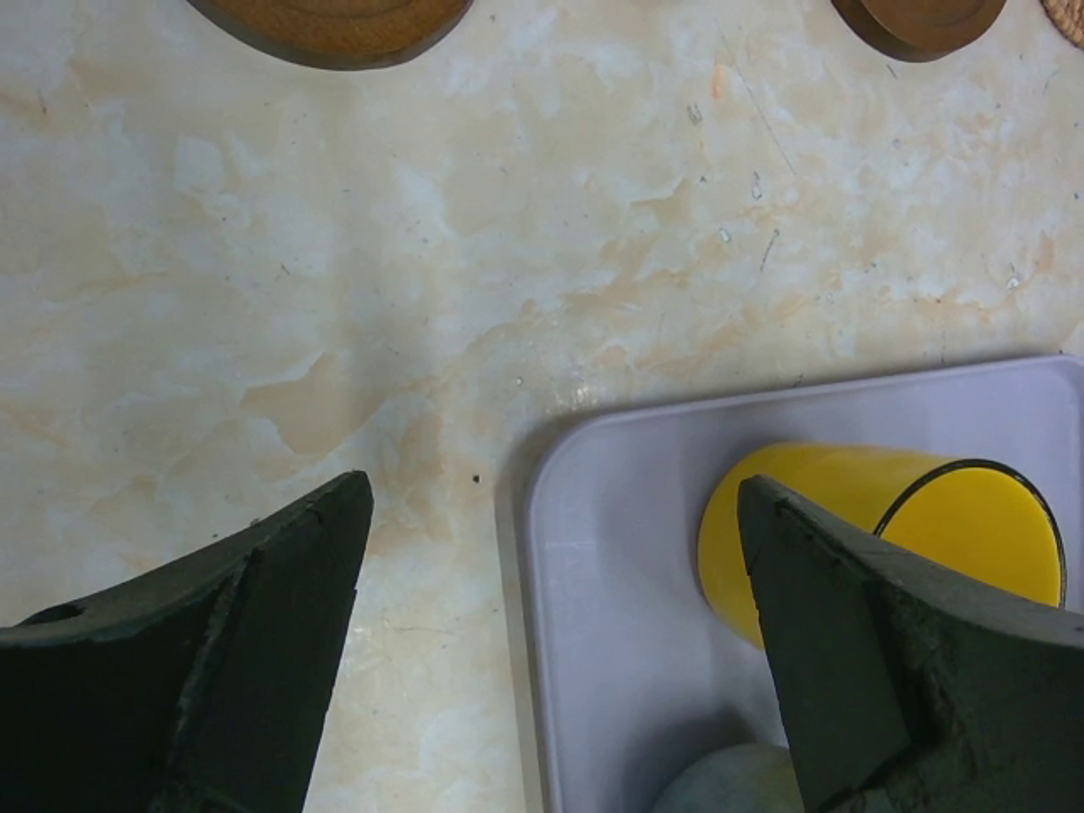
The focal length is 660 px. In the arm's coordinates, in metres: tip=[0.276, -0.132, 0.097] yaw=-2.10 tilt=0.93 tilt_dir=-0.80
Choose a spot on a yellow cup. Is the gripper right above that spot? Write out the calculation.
Yellow cup: at (969, 515)
Going straight down, the gripper lands at: (475, 467)
Gap right in the picture ≈ 0.156 m
Gap up in the picture ≈ -0.018 m
Picture right, in the arm's axes = (cos(yaw), sin(yaw)) = (cos(-2.10), sin(-2.10)) = (-0.505, -0.863)
Picture up, in the arm's axes = (-sin(yaw), cos(yaw)) = (0.863, -0.505)
Move = gap right * picture right + gap up * picture up = 0.156 * (-0.505, -0.863) + (-0.018) * (0.863, -0.505) = (-0.094, -0.126) m
Target = tip + move = (0.276, -0.132) + (-0.094, -0.126) = (0.182, -0.258) m
Length of the move = sqrt((-0.094)^2 + (-0.126)^2) = 0.157 m
Lined up (within 0.02 m)? 0.157 >= 0.02, so no
